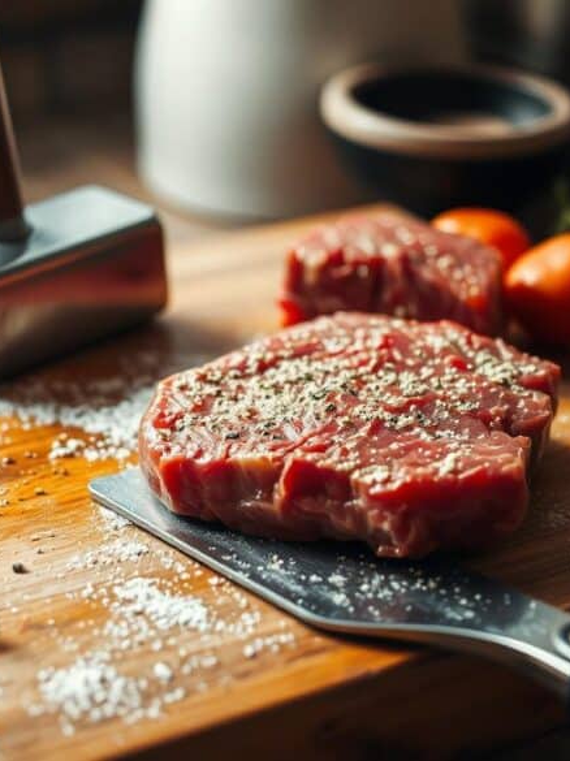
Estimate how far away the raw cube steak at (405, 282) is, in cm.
66.7
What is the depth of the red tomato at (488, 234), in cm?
70.2
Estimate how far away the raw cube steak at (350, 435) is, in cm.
57.5
